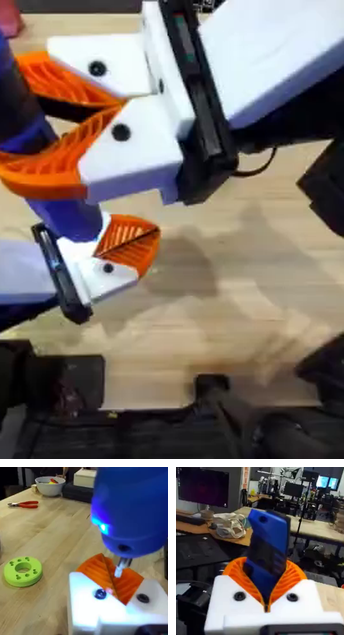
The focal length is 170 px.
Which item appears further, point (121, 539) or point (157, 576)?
point (157, 576)

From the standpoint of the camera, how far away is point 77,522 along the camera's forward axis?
643 mm

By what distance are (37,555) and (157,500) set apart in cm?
42.0

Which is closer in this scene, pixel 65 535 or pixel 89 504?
pixel 65 535

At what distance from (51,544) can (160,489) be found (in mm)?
458

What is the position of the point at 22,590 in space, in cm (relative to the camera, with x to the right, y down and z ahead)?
(-13.3, 8.5, 35.1)

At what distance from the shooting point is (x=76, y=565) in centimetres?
44.1

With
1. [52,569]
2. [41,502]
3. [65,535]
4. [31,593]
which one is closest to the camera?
[31,593]

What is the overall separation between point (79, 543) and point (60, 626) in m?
0.279

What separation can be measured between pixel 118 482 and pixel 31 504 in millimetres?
735

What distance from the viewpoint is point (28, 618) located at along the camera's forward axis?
302mm

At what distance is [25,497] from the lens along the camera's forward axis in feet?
2.702

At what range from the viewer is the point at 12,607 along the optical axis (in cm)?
31.5

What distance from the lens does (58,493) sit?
85.4 cm

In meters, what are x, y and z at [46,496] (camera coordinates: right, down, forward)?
(-0.197, -0.284, 0.865)

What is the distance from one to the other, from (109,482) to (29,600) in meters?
0.318

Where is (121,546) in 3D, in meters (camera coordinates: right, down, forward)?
(0.019, -0.002, 0.089)

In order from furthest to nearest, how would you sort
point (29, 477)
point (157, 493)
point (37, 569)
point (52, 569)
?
point (29, 477)
point (52, 569)
point (37, 569)
point (157, 493)

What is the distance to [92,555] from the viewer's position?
0.485 metres

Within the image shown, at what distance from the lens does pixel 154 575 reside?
44.6 centimetres

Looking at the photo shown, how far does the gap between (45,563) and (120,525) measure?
375 millimetres

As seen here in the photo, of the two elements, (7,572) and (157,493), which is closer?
(157,493)

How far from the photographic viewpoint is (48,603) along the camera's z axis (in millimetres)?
333
